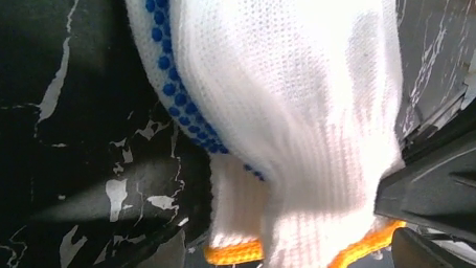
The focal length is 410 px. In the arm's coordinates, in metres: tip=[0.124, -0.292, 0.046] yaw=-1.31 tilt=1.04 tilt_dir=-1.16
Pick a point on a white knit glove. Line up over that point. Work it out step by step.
White knit glove: at (287, 41)
Going straight down, the gripper lands at: (287, 235)
Gap right in the picture ≈ 0.015 m
Gap up in the picture ≈ 0.065 m
Picture right, in the arm's axes = (cos(yaw), sin(yaw)) = (cos(-1.31), sin(-1.31)) = (0.258, -0.966)
Picture up, in the arm's axes = (-sin(yaw), cos(yaw)) = (0.966, 0.258)
Move = gap right · picture right + gap up · picture up = 0.015 · (0.258, -0.966) + 0.065 · (0.966, 0.258) = (0.067, 0.002) m
Target = tip + move = (0.124, -0.292) + (0.067, 0.002) = (0.191, -0.290) m
Distance to move = √(0.067² + 0.002²) = 0.067 m
Lined up already (within 0.02 m)? 0.067 ≥ 0.02, so no
